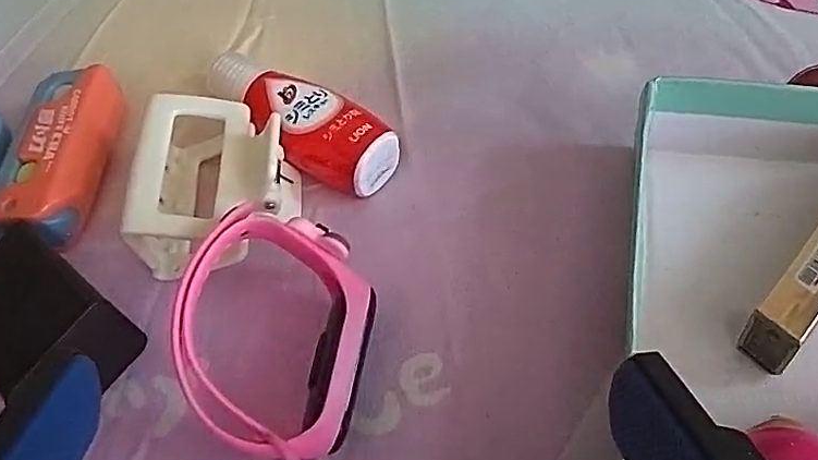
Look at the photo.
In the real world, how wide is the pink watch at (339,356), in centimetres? The width across the pink watch at (339,356) works out to 4.8 centimetres.
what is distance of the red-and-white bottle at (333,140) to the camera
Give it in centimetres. The camera is separated from the red-and-white bottle at (333,140) by 20.0 centimetres.
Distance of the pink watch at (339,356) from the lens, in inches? Looking through the camera, the pink watch at (339,356) is about 6.2 inches away.
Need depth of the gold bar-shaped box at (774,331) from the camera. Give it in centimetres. In camera coordinates, the gold bar-shaped box at (774,331) has a depth of 13.6 centimetres.
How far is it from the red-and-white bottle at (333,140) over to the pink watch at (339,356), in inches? A straight line from the red-and-white bottle at (333,140) to the pink watch at (339,356) would be 2.7 inches long.
